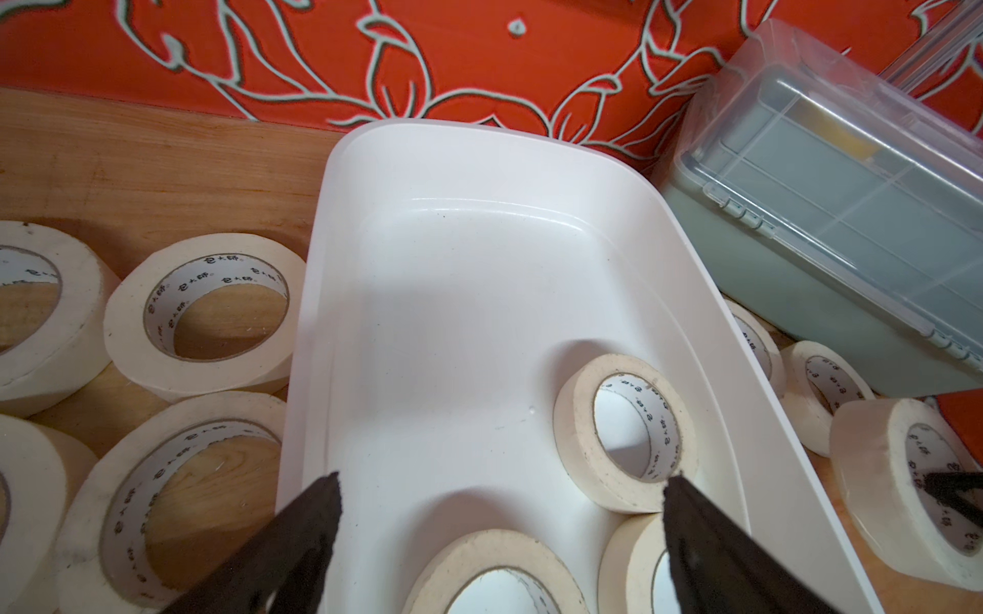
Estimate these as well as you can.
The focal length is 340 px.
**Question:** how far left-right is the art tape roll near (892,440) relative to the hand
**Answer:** 34.0 cm to the right or so.

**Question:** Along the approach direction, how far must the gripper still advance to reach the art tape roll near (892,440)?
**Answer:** About 14.8 cm along the axis.

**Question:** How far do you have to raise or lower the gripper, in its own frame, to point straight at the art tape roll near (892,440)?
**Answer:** Move the gripper 14.8 cm down.

